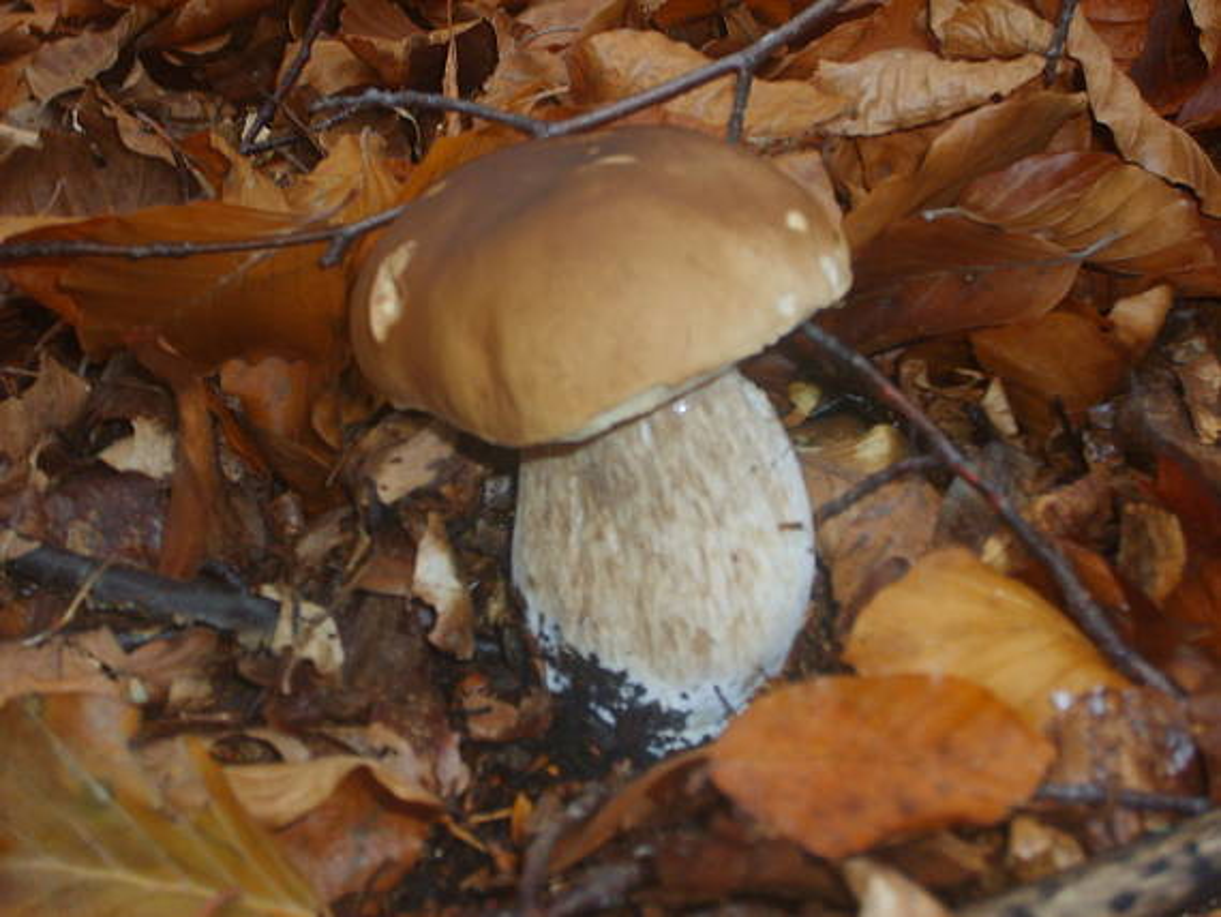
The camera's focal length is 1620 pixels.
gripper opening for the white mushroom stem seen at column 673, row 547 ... 6.3 cm.
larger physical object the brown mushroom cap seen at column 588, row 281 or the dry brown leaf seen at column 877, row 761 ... The brown mushroom cap.
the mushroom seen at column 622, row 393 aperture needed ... 8.7 cm.
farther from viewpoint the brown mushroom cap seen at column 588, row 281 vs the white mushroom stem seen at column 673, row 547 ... The white mushroom stem.
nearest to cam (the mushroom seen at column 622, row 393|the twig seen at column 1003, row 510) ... The mushroom.
